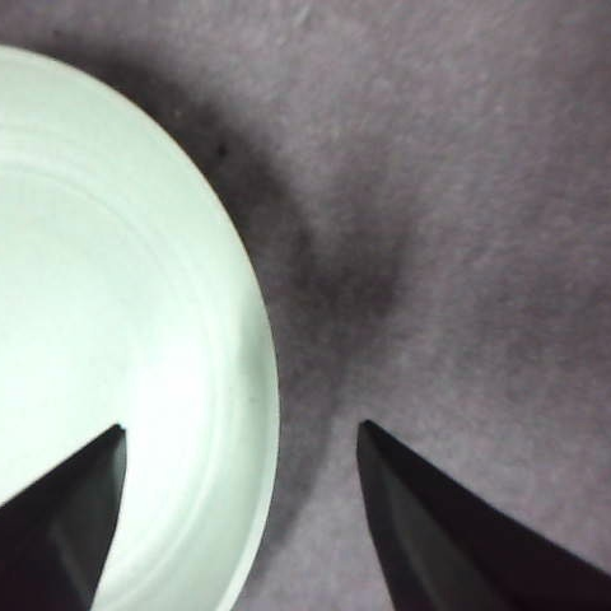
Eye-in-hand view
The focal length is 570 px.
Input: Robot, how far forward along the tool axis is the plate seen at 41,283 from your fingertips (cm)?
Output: About 6.5 centimeters, forward only.
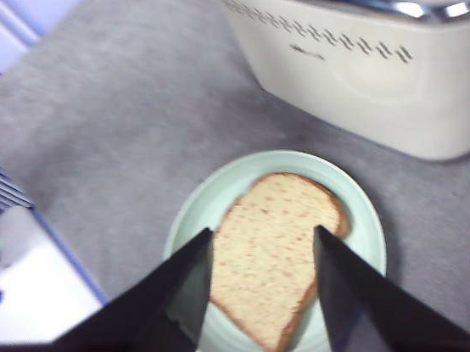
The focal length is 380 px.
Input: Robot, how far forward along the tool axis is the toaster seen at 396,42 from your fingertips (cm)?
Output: About 14.0 centimeters, forward only.
